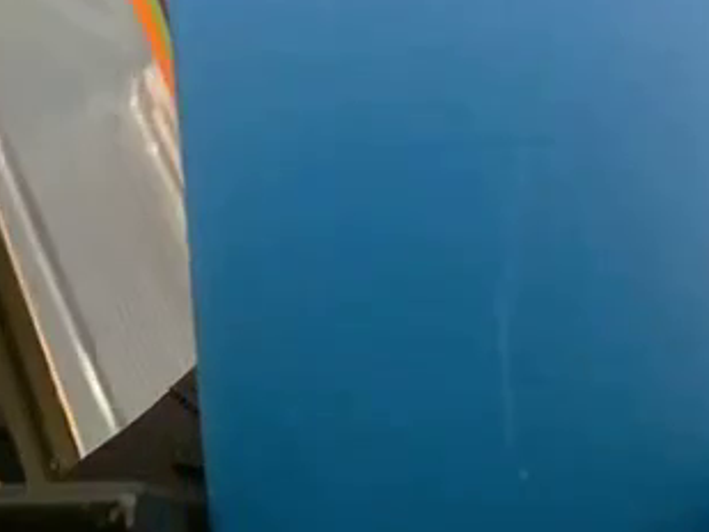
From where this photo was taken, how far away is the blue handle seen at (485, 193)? 5.3 cm
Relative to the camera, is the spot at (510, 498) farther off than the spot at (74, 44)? no
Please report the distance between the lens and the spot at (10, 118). 26.6 cm
